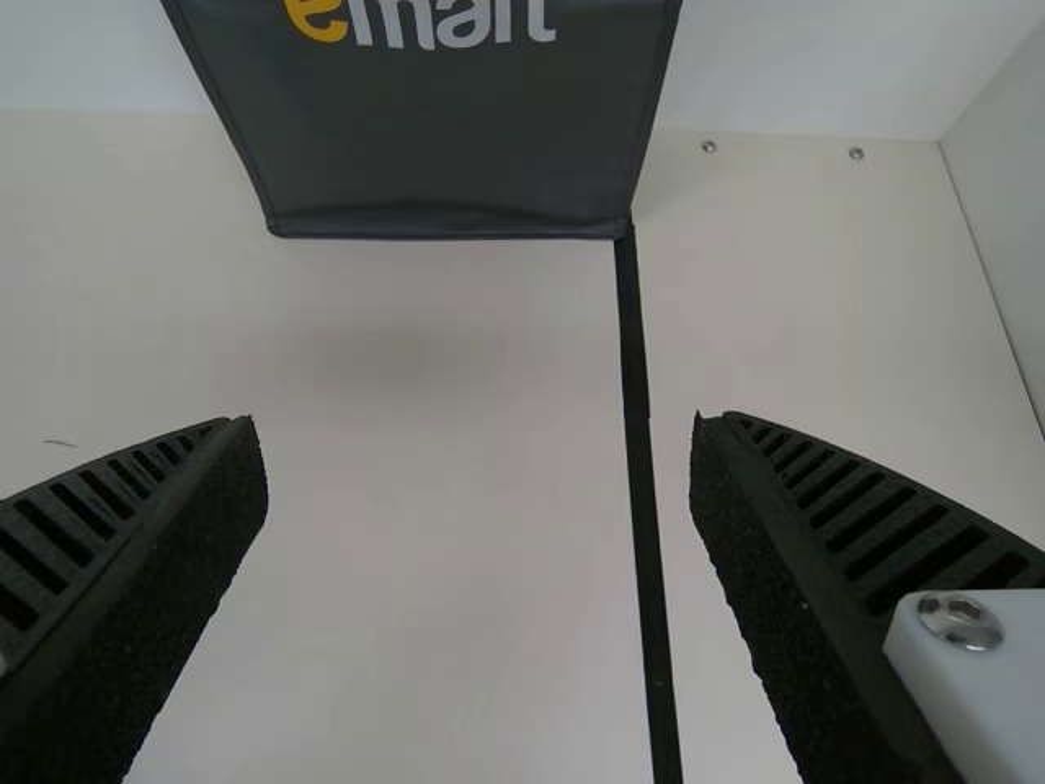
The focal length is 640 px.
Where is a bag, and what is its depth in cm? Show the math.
Location: (382, 118)
Opposite edges: (221, 119), (652, 119)
Apparent span = 652 − 221 = 431 px
Real span ≈ 29.0 cm
Distance = focal length × real span ÷ apparent span = 640 × 29.0 ÷ 431 = 43.1 cm
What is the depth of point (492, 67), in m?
0.380
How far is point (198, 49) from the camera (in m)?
0.378
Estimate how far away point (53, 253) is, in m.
0.509
